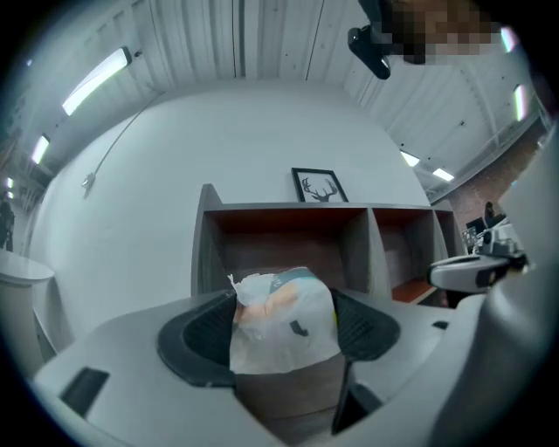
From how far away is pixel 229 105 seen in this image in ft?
1.94

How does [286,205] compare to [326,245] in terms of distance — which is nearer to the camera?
[286,205]

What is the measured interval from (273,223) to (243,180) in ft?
0.68

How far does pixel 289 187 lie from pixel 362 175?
1.019 feet

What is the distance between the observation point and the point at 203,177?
1.259 feet

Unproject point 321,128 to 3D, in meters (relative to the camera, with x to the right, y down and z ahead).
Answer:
(0.202, -0.467, 0.554)

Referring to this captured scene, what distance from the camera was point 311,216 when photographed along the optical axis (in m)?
0.25

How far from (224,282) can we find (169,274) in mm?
163

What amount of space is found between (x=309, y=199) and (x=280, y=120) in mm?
491

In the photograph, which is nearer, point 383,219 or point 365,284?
point 365,284

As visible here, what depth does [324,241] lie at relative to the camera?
33.9 centimetres

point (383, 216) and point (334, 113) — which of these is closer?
point (383, 216)

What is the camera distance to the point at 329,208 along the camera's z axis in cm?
22.3

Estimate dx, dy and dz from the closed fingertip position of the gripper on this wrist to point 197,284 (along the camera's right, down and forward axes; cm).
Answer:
(-12.4, 3.3, 4.7)

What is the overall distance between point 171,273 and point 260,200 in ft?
1.03

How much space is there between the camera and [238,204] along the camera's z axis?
208mm

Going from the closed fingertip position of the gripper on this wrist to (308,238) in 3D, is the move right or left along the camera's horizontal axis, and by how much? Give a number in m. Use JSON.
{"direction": "right", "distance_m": 0.065}

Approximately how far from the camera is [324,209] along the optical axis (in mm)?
226

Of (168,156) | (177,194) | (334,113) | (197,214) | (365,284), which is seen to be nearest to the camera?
(197,214)

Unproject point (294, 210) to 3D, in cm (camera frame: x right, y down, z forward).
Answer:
(2.4, -2.1, 22.2)

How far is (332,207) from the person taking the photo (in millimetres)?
224

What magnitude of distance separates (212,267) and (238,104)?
2.881ft

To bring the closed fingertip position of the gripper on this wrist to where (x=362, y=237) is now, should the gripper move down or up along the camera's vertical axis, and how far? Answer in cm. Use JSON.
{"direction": "up", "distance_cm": 2.4}

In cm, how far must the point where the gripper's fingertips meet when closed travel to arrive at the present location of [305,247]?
22.5

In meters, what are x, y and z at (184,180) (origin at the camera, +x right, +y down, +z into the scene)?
(-0.324, -0.144, 0.375)

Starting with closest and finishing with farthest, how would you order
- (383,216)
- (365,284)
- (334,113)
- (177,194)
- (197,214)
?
1. (197,214)
2. (365,284)
3. (383,216)
4. (177,194)
5. (334,113)

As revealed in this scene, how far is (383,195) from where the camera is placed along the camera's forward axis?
434 mm
